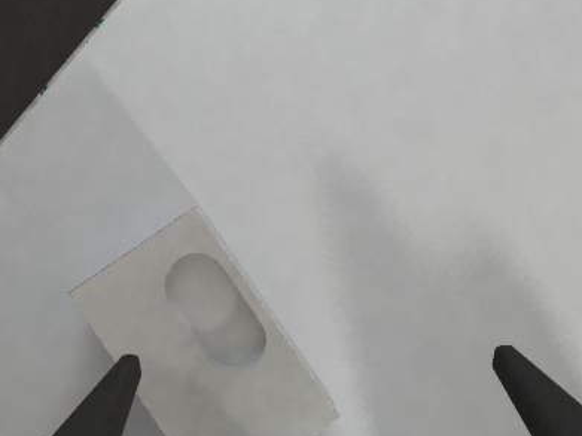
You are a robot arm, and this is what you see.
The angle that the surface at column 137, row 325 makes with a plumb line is 90 deg.
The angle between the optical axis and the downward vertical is 5 deg.
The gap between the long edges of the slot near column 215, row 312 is 3.1cm.
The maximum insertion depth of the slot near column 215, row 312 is 1.1cm.
